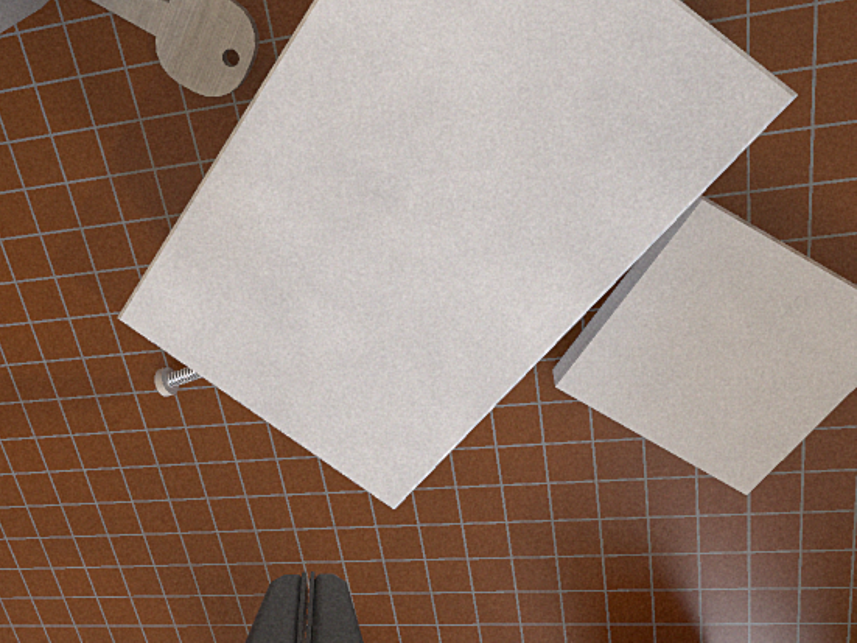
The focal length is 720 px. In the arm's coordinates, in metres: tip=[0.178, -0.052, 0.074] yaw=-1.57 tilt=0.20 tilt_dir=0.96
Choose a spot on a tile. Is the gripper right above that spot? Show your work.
Tile: at (719, 346)
Where the gripper would land: (344, 468)
Gap right in the image: about 0.082 m
Gap up in the image: about 0.024 m
Image right, in the arm's axes = (cos(yaw), sin(yaw)) = (cos(-1.57), sin(-1.57)) = (0.001, -1.000)
Image up, in the arm's axes = (-sin(yaw), cos(yaw)) = (1.000, 0.001)
Move = gap right * image right + gap up * image up = 0.082 * (0.001, -1.000) + 0.024 * (1.000, 0.001) = (0.024, -0.082) m
Target = tip + move = (0.178, -0.052) + (0.024, -0.082) = (0.202, -0.134) m
Distance to move = sqrt(0.024^2 + (-0.082)^2) = 0.085 m
Lined up (within 0.02 m)? 0.085 >= 0.02, so no
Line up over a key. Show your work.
Key: at (182, 28)
Where the gripper would land: (344, 468)
Gap right in the image: about -0.041 m
Gap up in the image: about 0.092 m
Image right, in the arm's axes = (cos(yaw), sin(yaw)) = (cos(-1.57), sin(-1.57)) = (0.001, -1.000)
Image up, in the arm's axes = (-sin(yaw), cos(yaw)) = (1.000, 0.001)
Move = gap right * image right + gap up * image up = -0.041 * (0.001, -1.000) + 0.092 * (1.000, 0.001) = (0.092, 0.041) m
Target = tip + move = (0.178, -0.052) + (0.092, 0.041) = (0.270, -0.011) m
Distance to move = sqrt(0.092^2 + 0.041^2) = 0.101 m
Lined up before moving (within 0.02 m)? 0.101 >= 0.02, so no
